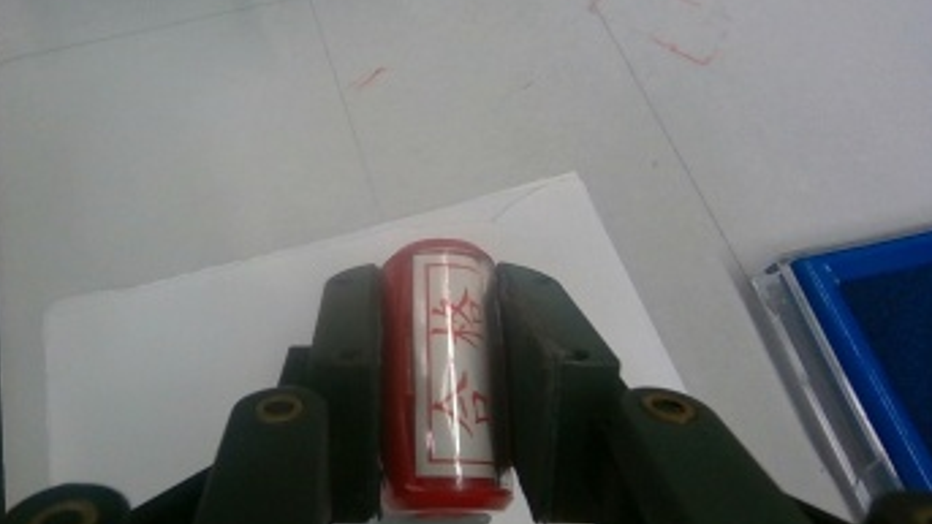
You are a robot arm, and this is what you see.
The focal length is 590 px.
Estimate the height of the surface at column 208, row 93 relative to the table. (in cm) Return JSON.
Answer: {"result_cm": 0.0}
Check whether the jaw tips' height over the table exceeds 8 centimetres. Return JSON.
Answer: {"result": false}
